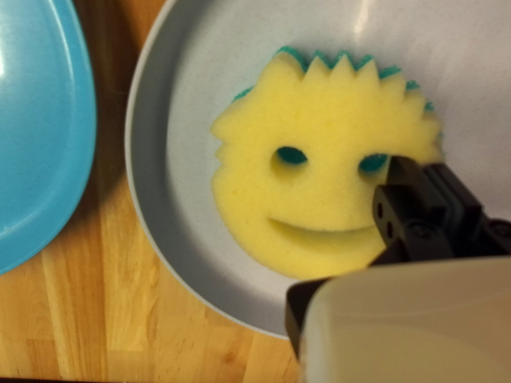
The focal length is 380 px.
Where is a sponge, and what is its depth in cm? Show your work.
Pixel: (328, 192)
Edges: (252, 256), (376, 66)
Apparent size = sqrt((376 - 252)^2 + (256 - 66)^2) = 227 px
Physical size ≈ 9.4 cm
Depth = focal length * physical size / apparent size = 380 * 9.4 / 227 = 15.7 cm
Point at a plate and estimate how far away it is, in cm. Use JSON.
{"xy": [200, 84], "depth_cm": 17.7}
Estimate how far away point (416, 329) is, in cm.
6.6
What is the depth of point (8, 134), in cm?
18.4
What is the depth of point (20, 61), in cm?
16.7
